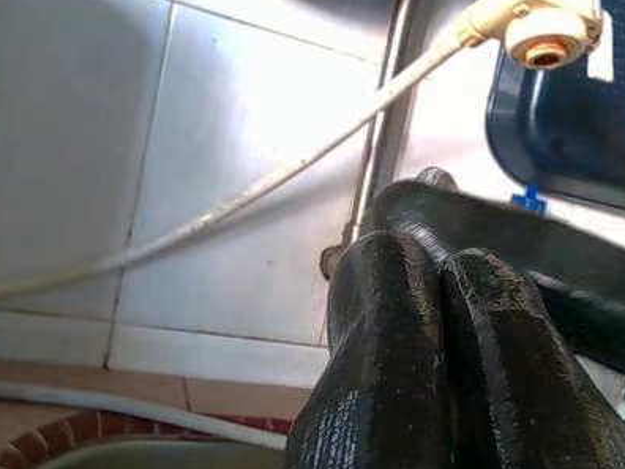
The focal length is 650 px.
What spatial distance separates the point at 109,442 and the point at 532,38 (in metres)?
0.346

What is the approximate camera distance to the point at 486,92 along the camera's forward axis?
0.552 meters

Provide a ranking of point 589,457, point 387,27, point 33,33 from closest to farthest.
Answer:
point 589,457 < point 33,33 < point 387,27

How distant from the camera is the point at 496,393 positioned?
6.0cm

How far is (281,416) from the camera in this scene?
1.555ft

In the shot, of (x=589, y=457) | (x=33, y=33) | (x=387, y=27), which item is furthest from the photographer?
(x=387, y=27)

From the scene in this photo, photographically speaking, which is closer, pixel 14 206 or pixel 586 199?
pixel 14 206

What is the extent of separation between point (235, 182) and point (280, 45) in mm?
112

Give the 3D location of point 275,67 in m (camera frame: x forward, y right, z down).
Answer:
(0.499, -0.028, -0.129)

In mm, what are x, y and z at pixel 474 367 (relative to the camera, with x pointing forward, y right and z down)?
(64, 17, 14)

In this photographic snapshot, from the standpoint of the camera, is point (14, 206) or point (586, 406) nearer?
point (586, 406)

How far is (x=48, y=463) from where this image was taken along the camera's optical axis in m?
0.375

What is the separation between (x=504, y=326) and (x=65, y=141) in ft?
1.473

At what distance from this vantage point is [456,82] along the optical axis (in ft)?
1.771

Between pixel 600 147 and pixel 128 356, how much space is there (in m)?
0.420

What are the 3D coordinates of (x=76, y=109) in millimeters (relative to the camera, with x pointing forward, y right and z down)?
(466, -164, -87)

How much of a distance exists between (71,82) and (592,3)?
0.345 meters

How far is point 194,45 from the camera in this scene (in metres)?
0.482

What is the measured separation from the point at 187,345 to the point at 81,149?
0.541 feet

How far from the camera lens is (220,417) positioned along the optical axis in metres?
0.452

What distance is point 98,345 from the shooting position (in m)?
0.489

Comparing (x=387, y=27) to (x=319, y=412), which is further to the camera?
(x=387, y=27)

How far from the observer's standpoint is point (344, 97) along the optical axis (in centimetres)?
51.6
